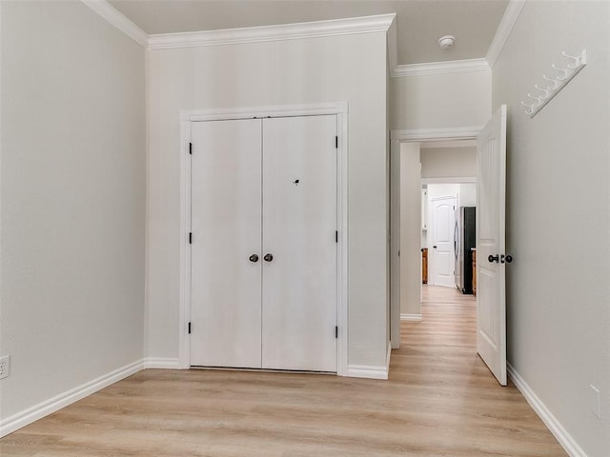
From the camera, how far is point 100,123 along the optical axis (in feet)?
9.07

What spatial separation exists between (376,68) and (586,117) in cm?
158

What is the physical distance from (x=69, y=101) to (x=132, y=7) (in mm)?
864

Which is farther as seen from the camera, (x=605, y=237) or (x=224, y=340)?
(x=224, y=340)

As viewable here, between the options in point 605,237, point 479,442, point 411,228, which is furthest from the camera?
point 411,228

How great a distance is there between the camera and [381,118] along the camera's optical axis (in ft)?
9.71

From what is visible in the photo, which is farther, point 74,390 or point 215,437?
point 74,390

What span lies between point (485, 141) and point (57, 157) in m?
3.10

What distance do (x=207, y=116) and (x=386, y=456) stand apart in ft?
8.66

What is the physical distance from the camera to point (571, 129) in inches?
74.7

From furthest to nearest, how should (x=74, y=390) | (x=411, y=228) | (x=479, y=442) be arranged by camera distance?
(x=411, y=228) > (x=74, y=390) > (x=479, y=442)

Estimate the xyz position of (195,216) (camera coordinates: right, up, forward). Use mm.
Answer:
(-877, 96, 3205)

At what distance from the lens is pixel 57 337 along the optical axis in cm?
239

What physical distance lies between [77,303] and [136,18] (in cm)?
209

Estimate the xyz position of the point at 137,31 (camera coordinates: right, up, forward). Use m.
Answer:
(-1.30, 1.53, 3.11)

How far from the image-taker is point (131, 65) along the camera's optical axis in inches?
122

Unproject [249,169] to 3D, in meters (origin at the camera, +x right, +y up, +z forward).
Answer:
(-0.44, 0.46, 3.13)

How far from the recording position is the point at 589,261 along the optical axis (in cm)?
170

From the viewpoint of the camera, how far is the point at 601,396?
1600 mm

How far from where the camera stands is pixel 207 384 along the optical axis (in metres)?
2.83

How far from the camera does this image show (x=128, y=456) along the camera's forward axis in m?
1.87

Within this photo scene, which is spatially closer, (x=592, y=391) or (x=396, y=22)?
(x=592, y=391)

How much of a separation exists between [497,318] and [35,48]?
342 centimetres
